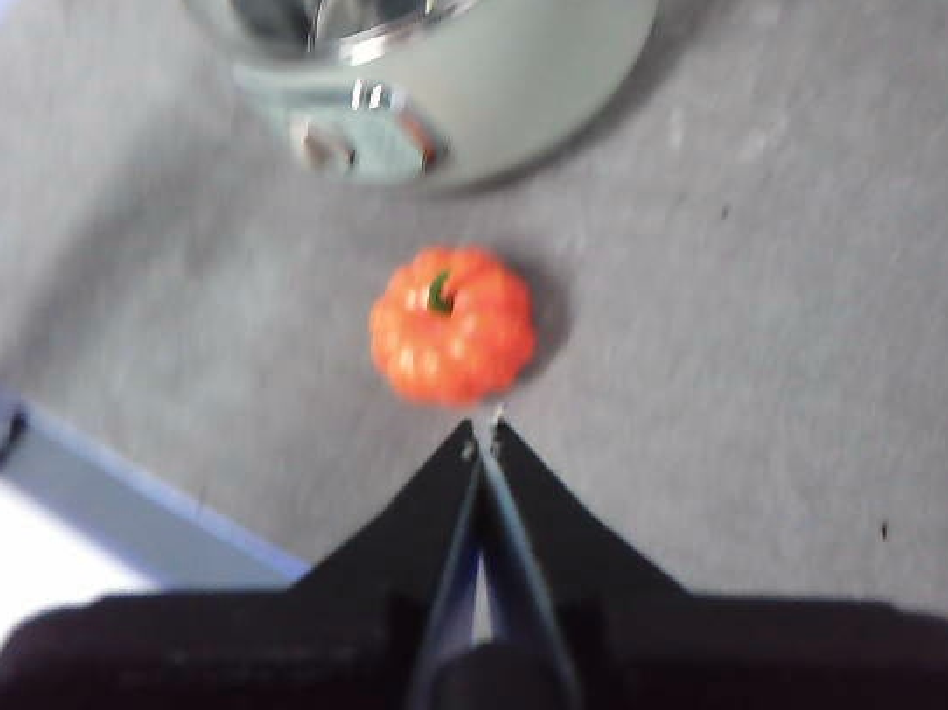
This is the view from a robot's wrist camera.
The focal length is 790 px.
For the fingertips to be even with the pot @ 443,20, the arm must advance 24.3 centimeters.
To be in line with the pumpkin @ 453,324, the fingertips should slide 1.3 centimeters to the left.
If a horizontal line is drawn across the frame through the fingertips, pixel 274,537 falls below it.
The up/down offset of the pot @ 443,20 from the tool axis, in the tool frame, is 5.7 centimeters up.
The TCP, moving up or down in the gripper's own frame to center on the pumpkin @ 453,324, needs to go 8.0 centimeters down.
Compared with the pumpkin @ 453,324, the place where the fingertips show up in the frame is lower.
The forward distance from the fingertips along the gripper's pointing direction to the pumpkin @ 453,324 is 22.9 centimeters.
